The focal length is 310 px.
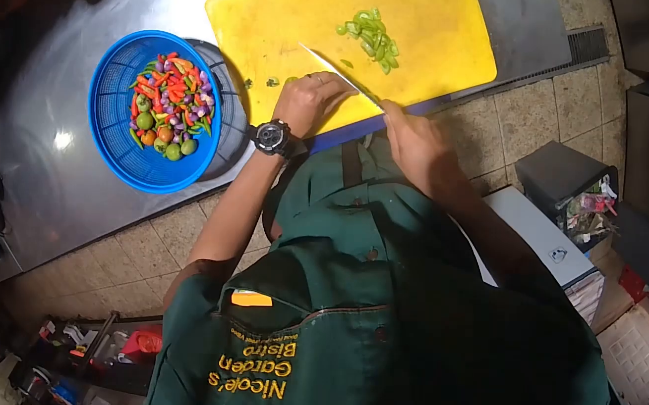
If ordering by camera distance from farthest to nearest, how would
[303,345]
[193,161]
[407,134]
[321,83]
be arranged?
[193,161]
[321,83]
[407,134]
[303,345]

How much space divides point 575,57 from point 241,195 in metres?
1.735

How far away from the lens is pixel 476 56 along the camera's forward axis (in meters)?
0.429

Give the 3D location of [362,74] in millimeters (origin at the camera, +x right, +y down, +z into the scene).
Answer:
(62, -206, 458)

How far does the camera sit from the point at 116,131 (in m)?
0.471

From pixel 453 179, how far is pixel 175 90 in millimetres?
475

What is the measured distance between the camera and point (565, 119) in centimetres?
120.8

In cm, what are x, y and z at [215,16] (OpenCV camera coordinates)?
(-18.6, -30.7, 41.5)

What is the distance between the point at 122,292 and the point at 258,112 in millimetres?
2157

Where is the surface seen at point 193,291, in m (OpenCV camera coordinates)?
(-0.145, 0.101, 0.305)

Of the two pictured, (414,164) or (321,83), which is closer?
(414,164)

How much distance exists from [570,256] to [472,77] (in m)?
0.884

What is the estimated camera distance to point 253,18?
42.0cm

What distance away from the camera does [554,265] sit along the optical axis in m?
0.855

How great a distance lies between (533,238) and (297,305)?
3.519 ft

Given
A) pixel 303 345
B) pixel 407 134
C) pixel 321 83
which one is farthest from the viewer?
pixel 321 83

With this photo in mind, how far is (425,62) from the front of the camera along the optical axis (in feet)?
1.458

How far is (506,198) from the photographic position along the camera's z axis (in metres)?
1.173

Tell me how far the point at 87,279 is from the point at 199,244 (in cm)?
243.1

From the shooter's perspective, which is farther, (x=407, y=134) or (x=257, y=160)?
(x=257, y=160)

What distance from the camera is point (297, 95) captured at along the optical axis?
0.397 m

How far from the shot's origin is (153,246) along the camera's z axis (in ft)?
5.442

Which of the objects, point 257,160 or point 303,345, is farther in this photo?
point 257,160
